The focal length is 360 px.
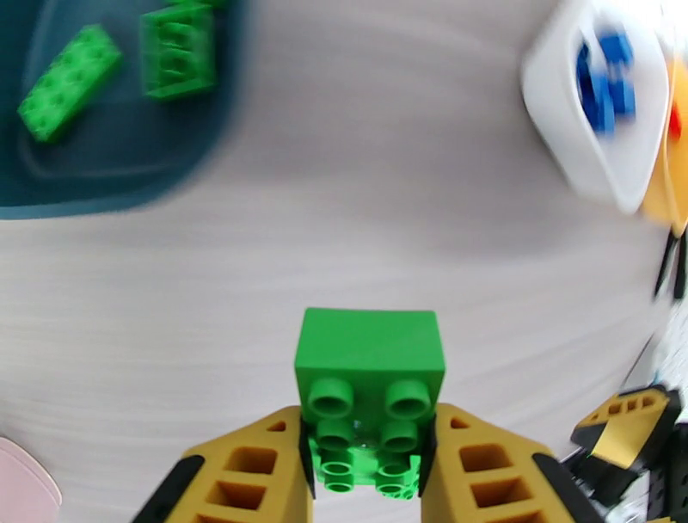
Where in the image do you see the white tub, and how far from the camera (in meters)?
(592, 151), 0.207 meters

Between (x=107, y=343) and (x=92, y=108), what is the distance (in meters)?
0.14

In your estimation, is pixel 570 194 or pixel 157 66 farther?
pixel 570 194

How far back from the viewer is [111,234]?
6.54 inches

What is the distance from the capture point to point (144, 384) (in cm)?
18.8

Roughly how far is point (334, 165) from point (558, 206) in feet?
0.70

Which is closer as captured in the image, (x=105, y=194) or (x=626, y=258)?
(x=105, y=194)

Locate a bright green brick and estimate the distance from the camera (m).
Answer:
(371, 365), 0.069 m

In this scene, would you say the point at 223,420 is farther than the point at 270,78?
Yes

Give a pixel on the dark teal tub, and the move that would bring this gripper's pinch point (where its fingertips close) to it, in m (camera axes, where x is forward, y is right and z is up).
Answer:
(103, 177), offset (0.066, -0.141, 0.090)

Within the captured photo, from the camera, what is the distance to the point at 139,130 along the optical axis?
0.523 feet

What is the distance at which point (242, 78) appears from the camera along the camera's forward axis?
0.580 feet

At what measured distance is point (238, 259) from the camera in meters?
0.20

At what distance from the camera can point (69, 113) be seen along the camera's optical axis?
0.13 metres

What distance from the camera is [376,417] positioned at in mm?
75

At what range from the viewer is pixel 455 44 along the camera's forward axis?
0.22 meters

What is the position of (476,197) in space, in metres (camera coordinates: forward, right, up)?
(0.250, 0.086, 0.041)

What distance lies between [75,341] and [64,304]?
2.5 cm

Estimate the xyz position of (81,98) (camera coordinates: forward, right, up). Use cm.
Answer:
(13.3, -14.8, 8.3)

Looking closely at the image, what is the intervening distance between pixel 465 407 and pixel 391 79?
0.899ft
